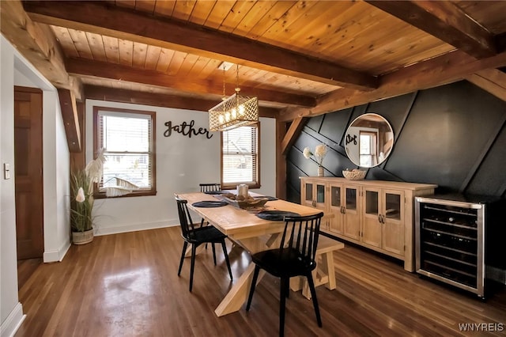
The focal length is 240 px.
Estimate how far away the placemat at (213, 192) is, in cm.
369.7
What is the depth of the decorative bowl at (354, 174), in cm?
379.3
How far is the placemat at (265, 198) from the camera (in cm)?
322.1
